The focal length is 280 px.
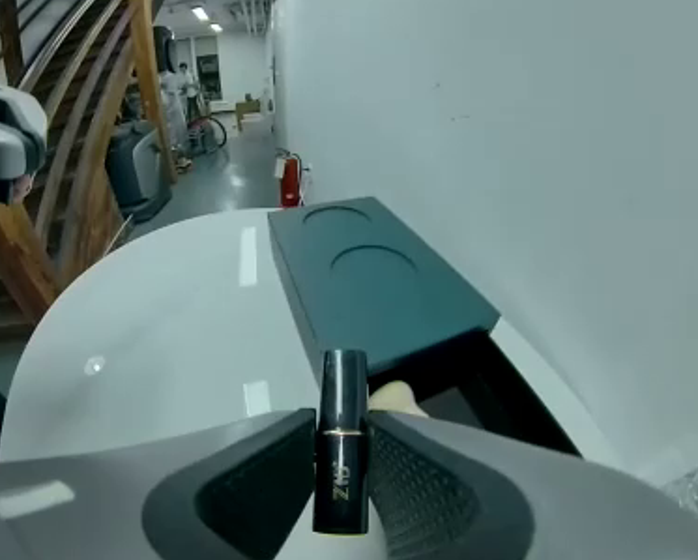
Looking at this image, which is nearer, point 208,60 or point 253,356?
point 253,356

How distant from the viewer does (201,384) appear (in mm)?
235

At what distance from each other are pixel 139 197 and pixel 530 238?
253.7 centimetres

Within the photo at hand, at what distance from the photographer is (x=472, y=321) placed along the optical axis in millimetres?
217

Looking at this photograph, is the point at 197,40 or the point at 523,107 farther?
the point at 197,40

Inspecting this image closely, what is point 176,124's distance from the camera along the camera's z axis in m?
2.702

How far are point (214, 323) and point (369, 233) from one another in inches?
7.85

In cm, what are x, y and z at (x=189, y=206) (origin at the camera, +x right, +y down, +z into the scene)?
(-138.4, -63.4, 221.6)

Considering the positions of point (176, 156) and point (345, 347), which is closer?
point (345, 347)

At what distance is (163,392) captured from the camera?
8.84 inches

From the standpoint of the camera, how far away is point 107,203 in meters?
1.539

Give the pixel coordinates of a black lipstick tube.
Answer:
[341, 429]

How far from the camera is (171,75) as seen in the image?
2.362 metres

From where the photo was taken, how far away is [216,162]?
309.4 cm

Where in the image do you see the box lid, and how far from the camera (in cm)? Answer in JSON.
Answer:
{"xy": [377, 272], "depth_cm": 25.9}

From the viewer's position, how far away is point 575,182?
0.202 metres

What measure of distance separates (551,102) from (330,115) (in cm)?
93.4

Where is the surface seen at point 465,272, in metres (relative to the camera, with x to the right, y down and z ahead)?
(0.166, -0.010, 0.388)

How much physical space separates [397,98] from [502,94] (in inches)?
11.07
